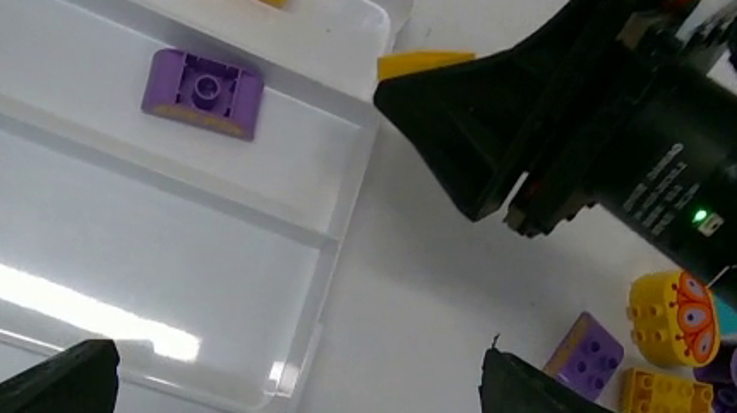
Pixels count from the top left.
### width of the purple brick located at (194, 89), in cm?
3.6cm

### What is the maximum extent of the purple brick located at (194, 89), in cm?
5.9cm

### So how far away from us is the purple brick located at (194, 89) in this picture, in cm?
35.4cm

